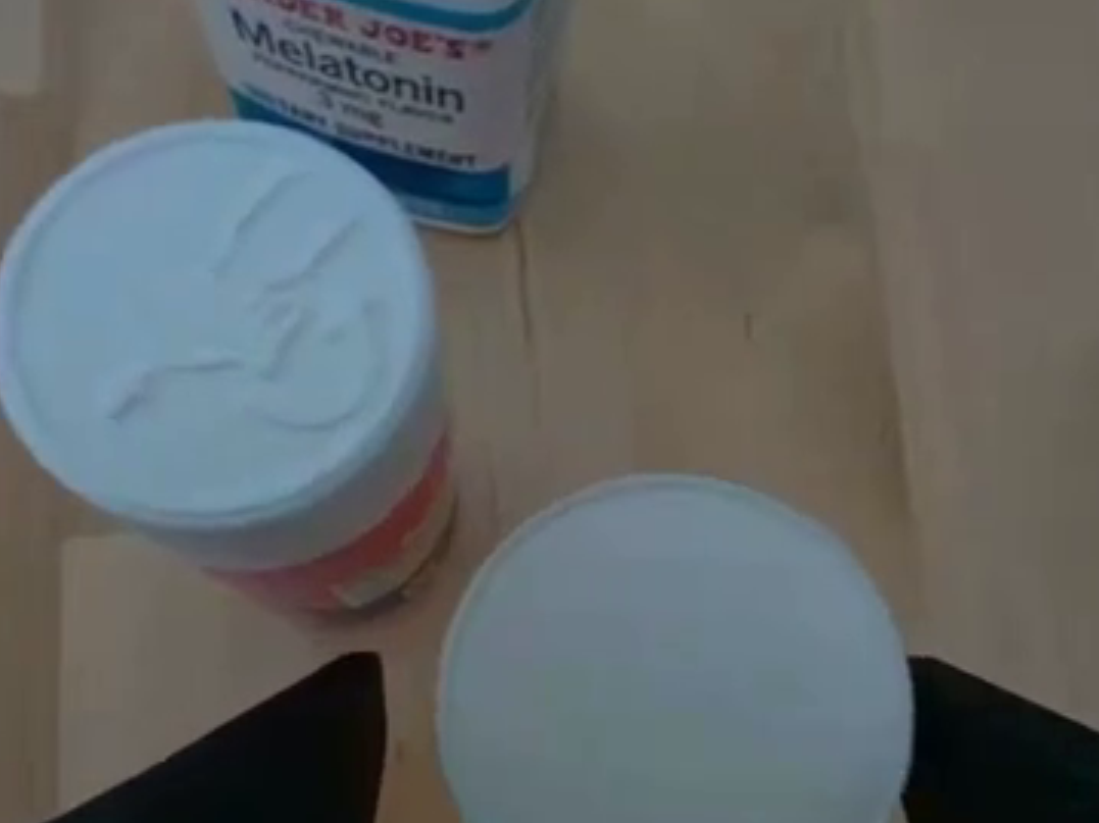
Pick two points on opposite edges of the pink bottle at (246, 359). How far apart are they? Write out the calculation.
Actual size ≈ 3.7 cm
Edge pixels: (148, 533), (356, 165)
Size in pixels = √((356 - 148)² + (533 - 165)²) = 423 px
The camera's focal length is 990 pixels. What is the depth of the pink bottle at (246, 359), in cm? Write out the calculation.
Distance from the camera = focal length · actual size / size in pixels = 990 · 3.7 / 423 = 8.7 cm
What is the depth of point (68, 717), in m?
0.15
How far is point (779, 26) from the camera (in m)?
0.18
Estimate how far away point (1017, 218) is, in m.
0.18
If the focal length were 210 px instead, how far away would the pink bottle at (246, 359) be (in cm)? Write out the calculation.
Distance from the camera = focal length · actual size / size in pixels = 210 · 3.7 / 423 = 1.8 cm
